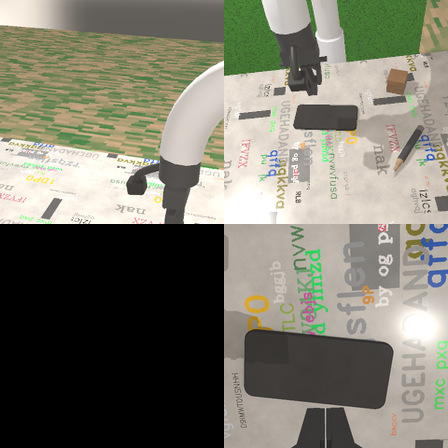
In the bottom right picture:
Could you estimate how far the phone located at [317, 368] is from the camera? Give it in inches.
8 in.
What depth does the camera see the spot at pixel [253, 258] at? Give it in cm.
19 cm.
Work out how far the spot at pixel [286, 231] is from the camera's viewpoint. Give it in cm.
19 cm.
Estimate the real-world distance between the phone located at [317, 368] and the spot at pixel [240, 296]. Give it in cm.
11 cm.
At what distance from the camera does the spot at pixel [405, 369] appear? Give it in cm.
22 cm.
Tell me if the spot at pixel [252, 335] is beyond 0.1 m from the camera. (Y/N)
Y.
